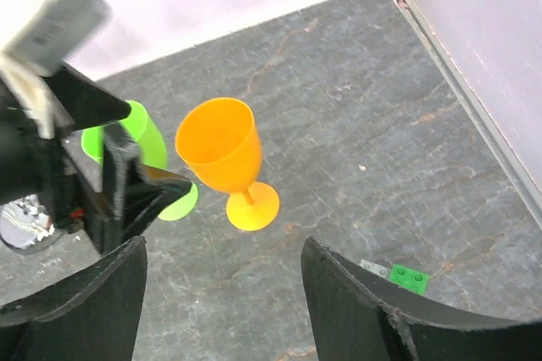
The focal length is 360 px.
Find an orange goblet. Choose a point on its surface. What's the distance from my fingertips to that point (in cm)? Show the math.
Where the fingertips would meet: pixel (223, 243), depth ≈ 15.0 cm
Orange goblet: pixel (218, 146), depth ≈ 40.3 cm
Forward = object depth - fingertip depth = 40.3 - 15.0 = 25.3 cm
Right of the fingertips ≈ -0.9 cm
Down from the fingertips ≈ -7.9 cm
Total distance = sqrt(forward^2 + right^2 + down^2) = sqrt(25.3^2 + (-0.9)^2 + (-7.9)^2) = 26.5 cm
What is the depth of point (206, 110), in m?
0.390
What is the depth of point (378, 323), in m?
0.074
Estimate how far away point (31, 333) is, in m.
0.061
